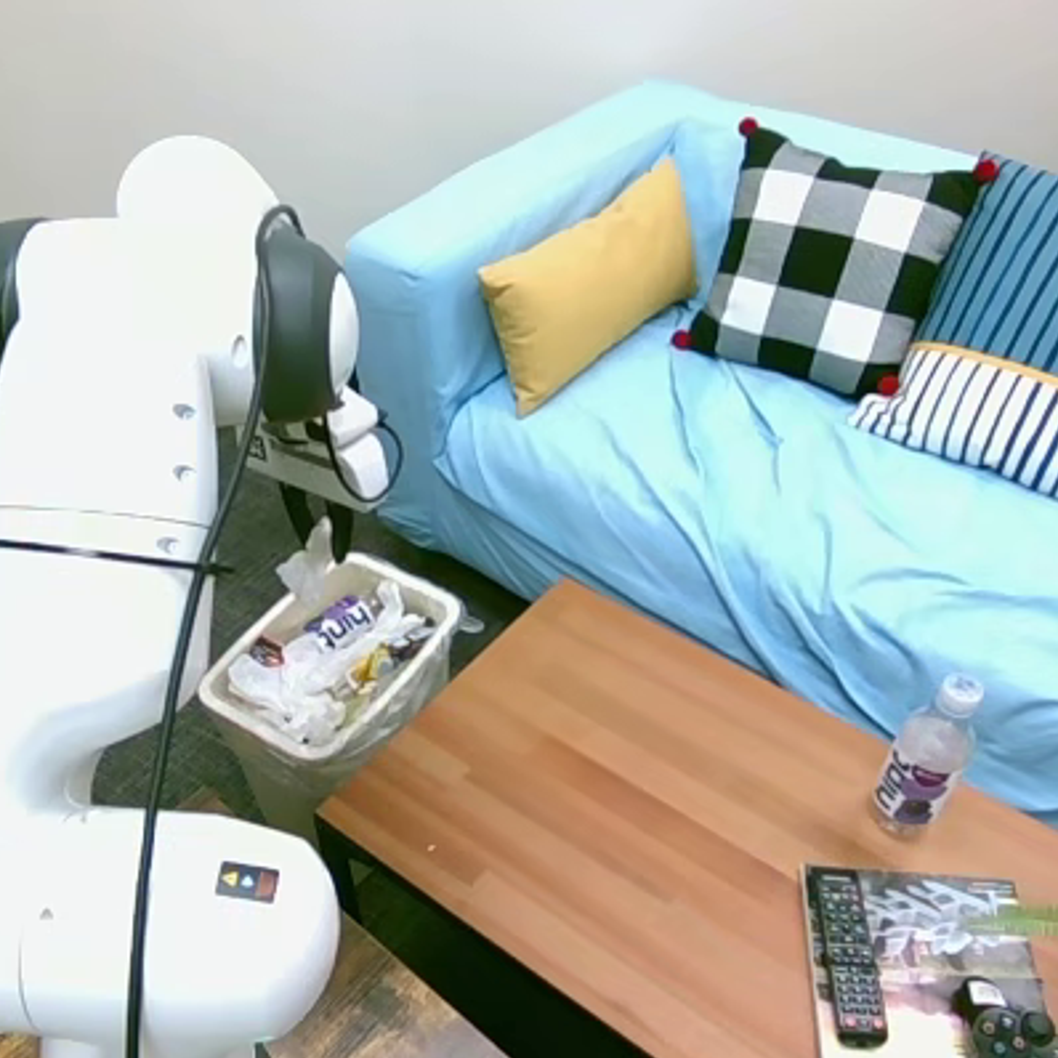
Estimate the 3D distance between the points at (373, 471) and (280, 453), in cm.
12.5
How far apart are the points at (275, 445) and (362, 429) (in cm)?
13.2
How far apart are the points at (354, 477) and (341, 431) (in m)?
0.05
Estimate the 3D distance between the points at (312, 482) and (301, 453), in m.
0.03
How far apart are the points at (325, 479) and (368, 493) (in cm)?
5.8
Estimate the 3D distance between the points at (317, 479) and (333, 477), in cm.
2.9
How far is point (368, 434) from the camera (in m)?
1.08
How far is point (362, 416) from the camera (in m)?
1.06
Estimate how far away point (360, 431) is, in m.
1.06
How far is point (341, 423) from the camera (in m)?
1.05
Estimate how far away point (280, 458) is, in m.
1.14
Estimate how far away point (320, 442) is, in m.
1.05
